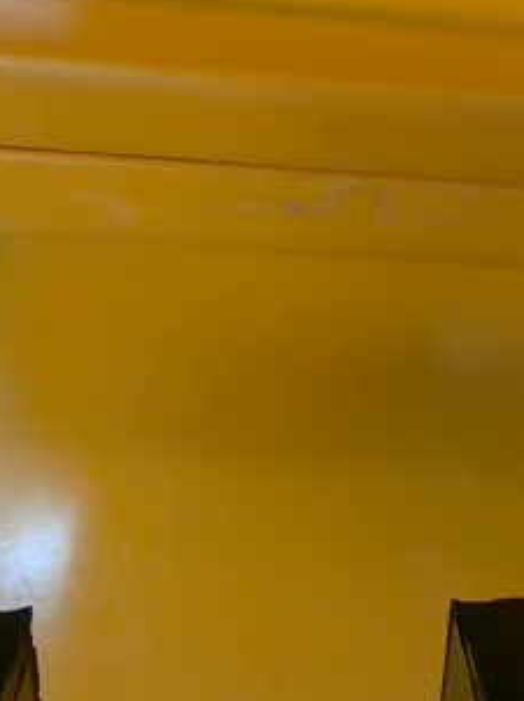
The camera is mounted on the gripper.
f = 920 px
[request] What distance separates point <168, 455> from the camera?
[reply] 24.6cm
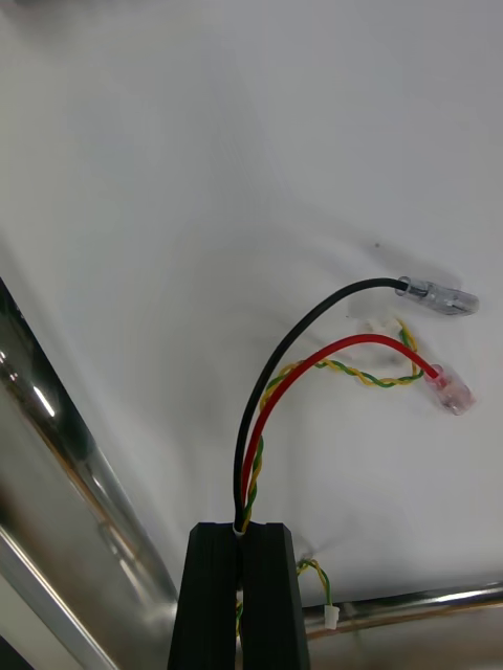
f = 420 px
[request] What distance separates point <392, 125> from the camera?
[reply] 8.9cm
